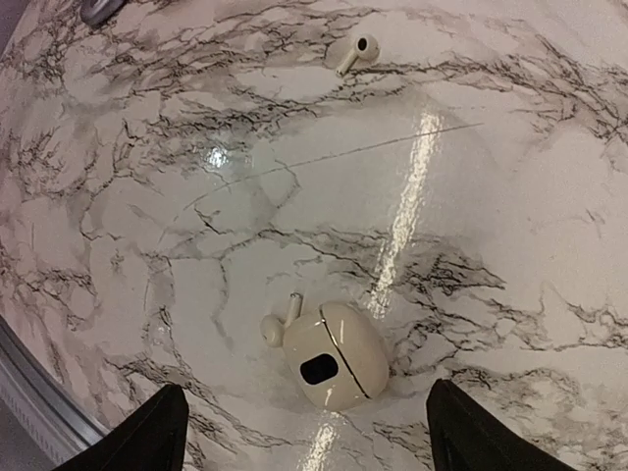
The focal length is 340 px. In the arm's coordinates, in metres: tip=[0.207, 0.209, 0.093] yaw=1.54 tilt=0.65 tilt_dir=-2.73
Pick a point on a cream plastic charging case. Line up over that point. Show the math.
Cream plastic charging case: at (332, 345)
Spot straight below the gripper: (346, 361)
Error right in the image ≈ -0.006 m
Error up in the image ≈ 0.008 m
Image right, in the arm's axes = (cos(yaw), sin(yaw)) = (cos(1.54), sin(1.54)) = (0.031, 1.000)
Image up, in the arm's axes = (-sin(yaw), cos(yaw)) = (-1.000, 0.031)
Move = error right · image right + error up · image up = -0.006 · (0.031, 1.000) + 0.008 · (-1.000, 0.031) = (-0.008, -0.006) m
New position = tip + move = (0.207, 0.209) + (-0.008, -0.006) = (0.199, 0.203) m
Length of the move = √((-0.008)² + (-0.006)²) = 0.010 m
Lined up before the move (within 0.02 m)? 0.010 < 0.02, so yes
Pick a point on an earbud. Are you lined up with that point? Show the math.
Earbud: at (365, 49)
Spot straight below the gripper: (346, 361)
Error right in the image ≈ 0.016 m
Error up in the image ≈ 0.163 m
Image right, in the arm's axes = (cos(yaw), sin(yaw)) = (cos(1.54), sin(1.54)) = (0.031, 1.000)
Image up, in the arm's axes = (-sin(yaw), cos(yaw)) = (-1.000, 0.031)
Move = error right · image right + error up · image up = 0.016 · (0.031, 1.000) + 0.163 · (-1.000, 0.031) = (-0.163, 0.021) m
New position = tip + move = (0.207, 0.209) + (-0.163, 0.021) = (0.044, 0.230) m
Length of the move = √((-0.163)² + 0.021²) = 0.164 m
Lined up (within 0.02 m)? 0.164 ≥ 0.02, so no
